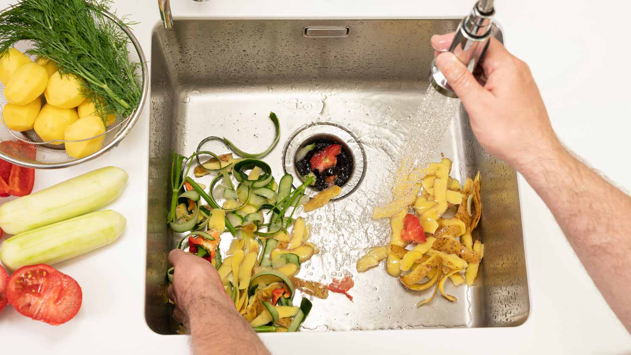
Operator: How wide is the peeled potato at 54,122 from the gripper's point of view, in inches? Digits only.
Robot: 1.9
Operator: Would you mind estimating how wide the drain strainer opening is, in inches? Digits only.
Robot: 4.6
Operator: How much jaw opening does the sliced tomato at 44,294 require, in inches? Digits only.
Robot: 3.0
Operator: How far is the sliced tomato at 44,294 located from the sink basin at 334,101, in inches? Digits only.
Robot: 18.5
